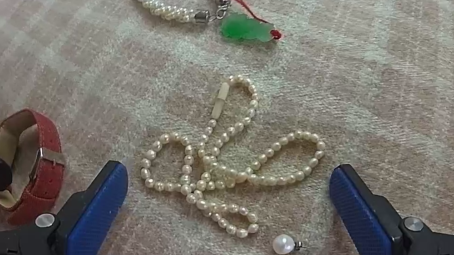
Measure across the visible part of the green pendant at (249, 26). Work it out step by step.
Real size ≈ 3.0 cm
Edges: (220, 25), (273, 28)
Apparent size = √((273 - 220)² + (28 - 25)²) = 53 px
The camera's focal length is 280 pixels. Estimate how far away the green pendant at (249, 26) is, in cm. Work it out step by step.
Distance from the camera = focal length · real size / apparent size = 280 · 3.0 / 53 = 15.8 cm
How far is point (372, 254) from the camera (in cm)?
6.7
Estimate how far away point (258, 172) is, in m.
0.118
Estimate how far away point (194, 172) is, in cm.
12.0
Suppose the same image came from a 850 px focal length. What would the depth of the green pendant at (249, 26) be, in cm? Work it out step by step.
Distance from the camera = focal length · real size / apparent size = 850 · 3.0 / 53 = 48.1 cm
